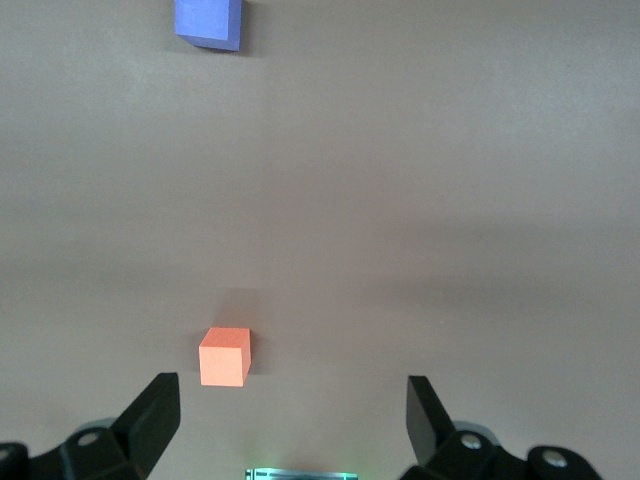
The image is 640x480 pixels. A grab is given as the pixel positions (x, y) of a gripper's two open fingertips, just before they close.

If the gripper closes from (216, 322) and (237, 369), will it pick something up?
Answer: No

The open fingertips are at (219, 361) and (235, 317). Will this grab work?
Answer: No

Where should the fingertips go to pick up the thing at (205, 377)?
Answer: [[200, 337], [254, 355]]

